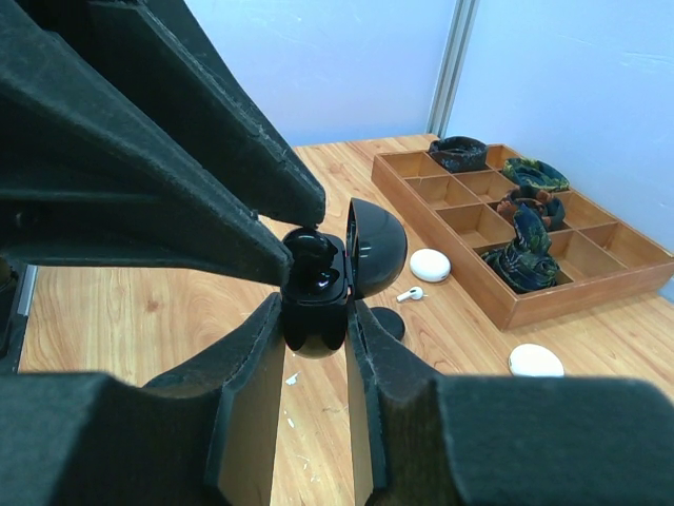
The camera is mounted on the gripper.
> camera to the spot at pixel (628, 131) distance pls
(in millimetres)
Depth: 550 millimetres.
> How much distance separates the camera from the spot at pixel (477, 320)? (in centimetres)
Estimated at 45.6 centimetres.
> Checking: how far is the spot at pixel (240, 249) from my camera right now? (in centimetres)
Estimated at 9.9 centimetres.
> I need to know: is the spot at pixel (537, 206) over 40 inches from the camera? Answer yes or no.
no
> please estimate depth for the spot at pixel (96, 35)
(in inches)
I'd estimate 4.0 inches.
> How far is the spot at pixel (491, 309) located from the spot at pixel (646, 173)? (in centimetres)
Around 30.5 centimetres, point to point.
